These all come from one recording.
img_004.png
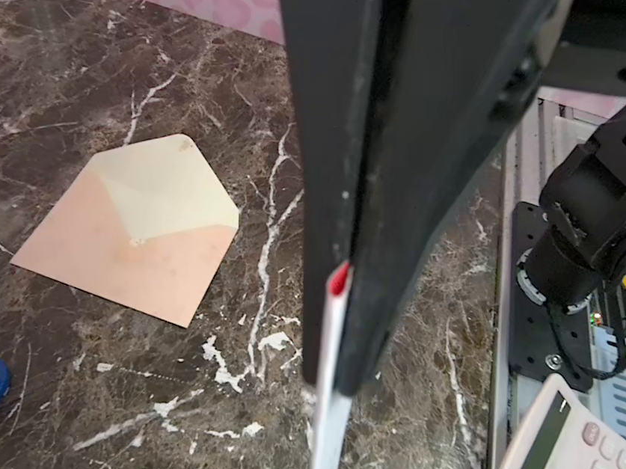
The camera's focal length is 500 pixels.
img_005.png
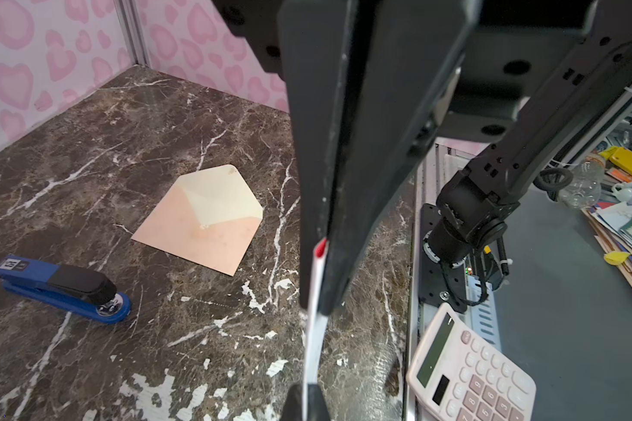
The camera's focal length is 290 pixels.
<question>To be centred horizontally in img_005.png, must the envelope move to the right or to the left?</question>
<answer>right</answer>
